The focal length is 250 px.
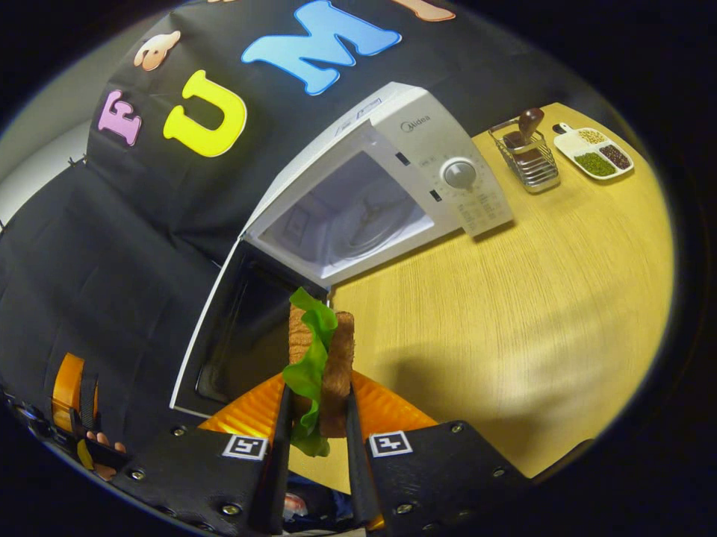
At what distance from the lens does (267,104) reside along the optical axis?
0.47 m

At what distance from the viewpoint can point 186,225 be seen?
0.81 metres

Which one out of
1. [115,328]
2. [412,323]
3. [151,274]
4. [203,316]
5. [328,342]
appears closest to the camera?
[328,342]

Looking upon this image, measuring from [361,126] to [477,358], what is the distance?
0.33 meters

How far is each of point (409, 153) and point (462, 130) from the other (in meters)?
0.07

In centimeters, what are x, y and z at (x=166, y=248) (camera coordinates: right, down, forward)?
(-90.5, -11.6, 87.2)

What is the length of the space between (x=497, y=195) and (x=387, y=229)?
0.710 ft

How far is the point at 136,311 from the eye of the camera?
2.797 ft

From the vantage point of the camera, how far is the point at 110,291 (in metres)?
0.80

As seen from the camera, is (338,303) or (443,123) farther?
(338,303)

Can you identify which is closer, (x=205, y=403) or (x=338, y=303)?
(x=205, y=403)

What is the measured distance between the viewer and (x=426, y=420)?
8.1cm

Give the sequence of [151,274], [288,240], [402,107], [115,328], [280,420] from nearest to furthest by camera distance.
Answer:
1. [280,420]
2. [402,107]
3. [288,240]
4. [115,328]
5. [151,274]

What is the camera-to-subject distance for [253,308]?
0.34 m

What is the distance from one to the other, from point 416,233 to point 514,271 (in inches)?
6.77

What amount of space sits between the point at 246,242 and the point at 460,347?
386mm

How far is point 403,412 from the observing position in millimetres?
89

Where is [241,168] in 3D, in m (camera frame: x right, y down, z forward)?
(-0.357, -0.367, 0.638)

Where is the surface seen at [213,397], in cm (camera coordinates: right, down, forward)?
(-16.4, 17.7, 20.7)

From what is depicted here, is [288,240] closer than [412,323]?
No

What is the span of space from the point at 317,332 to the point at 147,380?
123.8 centimetres

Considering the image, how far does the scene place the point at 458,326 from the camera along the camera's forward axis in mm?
289

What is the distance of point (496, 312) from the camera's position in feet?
0.86
